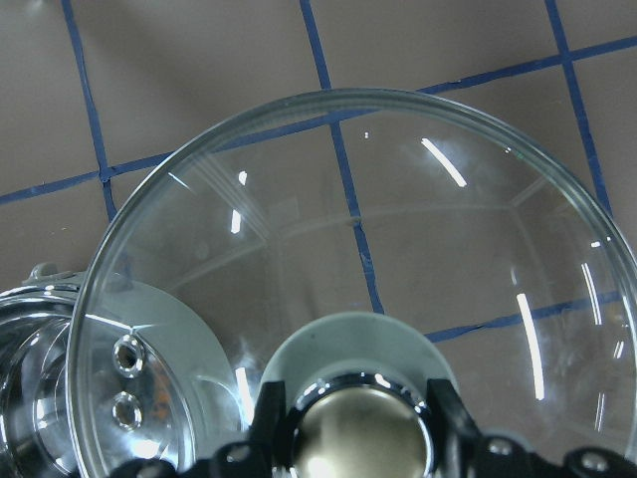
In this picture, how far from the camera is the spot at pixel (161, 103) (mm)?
477 mm
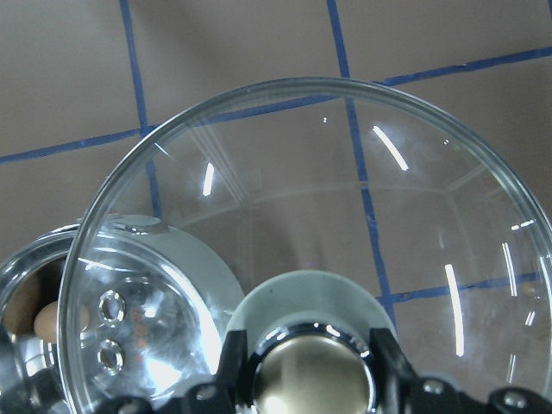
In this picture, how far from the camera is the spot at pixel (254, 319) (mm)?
152 mm
